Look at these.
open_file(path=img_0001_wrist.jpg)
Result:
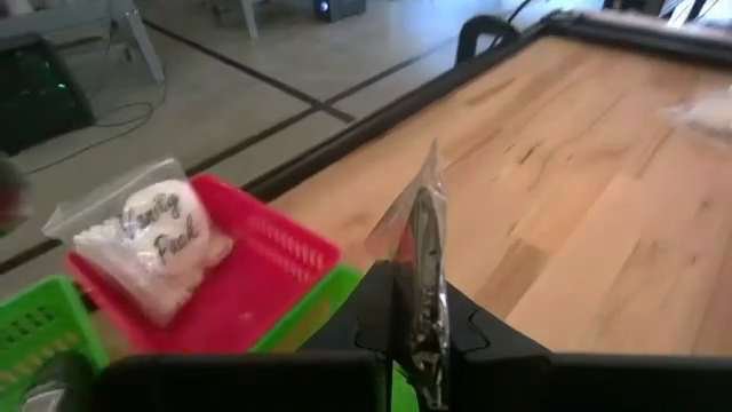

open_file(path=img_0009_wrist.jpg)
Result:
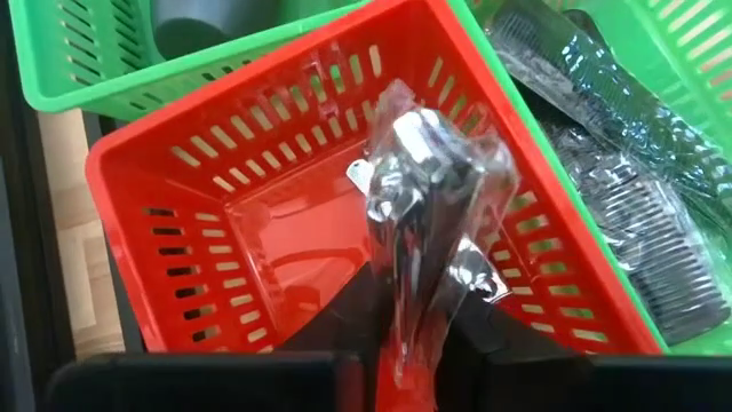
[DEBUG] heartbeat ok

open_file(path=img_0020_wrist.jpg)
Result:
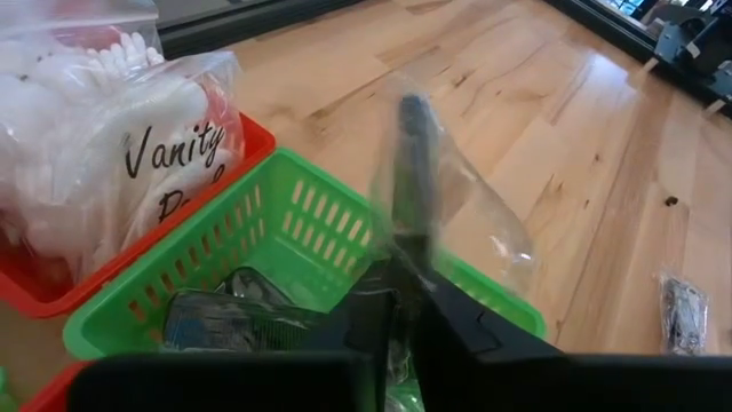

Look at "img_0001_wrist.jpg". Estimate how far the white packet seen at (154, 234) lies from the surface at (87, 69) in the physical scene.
3.34 meters
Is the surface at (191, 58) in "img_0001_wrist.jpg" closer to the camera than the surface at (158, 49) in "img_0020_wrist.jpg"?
no
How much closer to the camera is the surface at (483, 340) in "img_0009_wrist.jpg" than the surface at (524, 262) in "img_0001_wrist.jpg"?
0.23 meters
